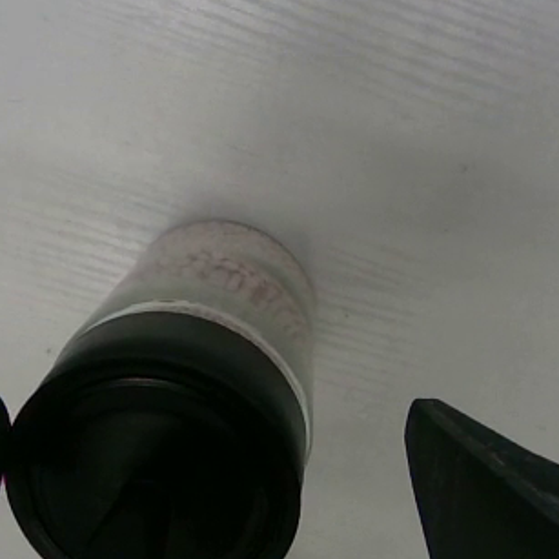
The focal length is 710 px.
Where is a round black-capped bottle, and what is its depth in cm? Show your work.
Location: (161, 437)
Edge pixels: (12, 442), (309, 448)
Span in the image = √((309 − 12)² + (448 − 442)²) = 297 px
Actual span ≈ 6.0 cm
Depth = focal length × actual span ÷ span in the image = 710 × 6.0 ÷ 297 = 14.3 cm
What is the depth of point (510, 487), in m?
0.095
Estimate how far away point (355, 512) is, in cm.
26.5
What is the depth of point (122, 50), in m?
0.214
